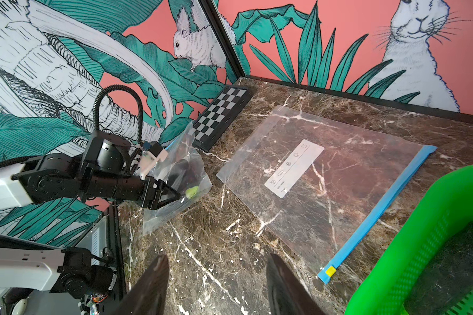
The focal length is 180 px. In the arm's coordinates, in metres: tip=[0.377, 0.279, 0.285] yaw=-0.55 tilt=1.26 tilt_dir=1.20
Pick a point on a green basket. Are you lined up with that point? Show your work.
Green basket: at (378, 295)
Spot straight below the gripper: (304, 311)
Gap right in the image ~ 0.087 m
Gap up in the image ~ 0.002 m
Image right, in the arm's axes = (cos(yaw), sin(yaw)) = (cos(-0.55), sin(-0.55)) = (0.853, -0.523)
Image up, in the arm's axes = (-sin(yaw), cos(yaw)) = (0.523, 0.853)
Move = gap right * image right + gap up * image up = 0.087 * (0.853, -0.523) + 0.002 * (0.523, 0.853) = (0.075, -0.044) m
New position = tip + move = (0.377, 0.279) + (0.075, -0.044) = (0.452, 0.235) m
Length of the move = sqrt(0.075**2 + (-0.044)**2) = 0.087 m
Lined up (within 0.02 m)? 0.087 >= 0.02, so no
